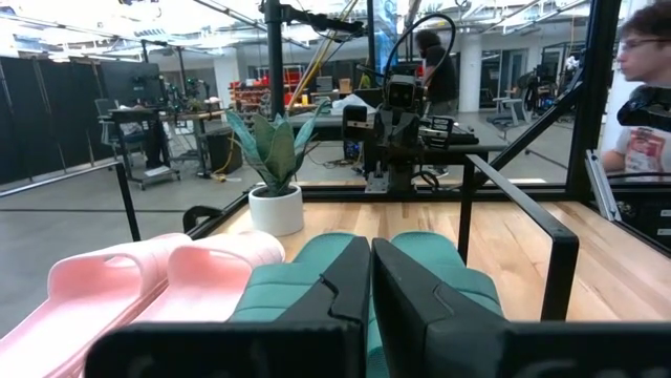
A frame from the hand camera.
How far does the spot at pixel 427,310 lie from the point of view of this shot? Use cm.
Approx. 6.2cm.
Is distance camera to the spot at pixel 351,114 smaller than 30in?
Yes.
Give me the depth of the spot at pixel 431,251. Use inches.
Approx. 14.2in.
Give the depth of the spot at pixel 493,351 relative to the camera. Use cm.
Approx. 3.8cm.
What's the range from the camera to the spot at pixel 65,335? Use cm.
Approx. 33.0cm.
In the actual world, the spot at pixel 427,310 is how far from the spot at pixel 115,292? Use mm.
Approx. 441mm.
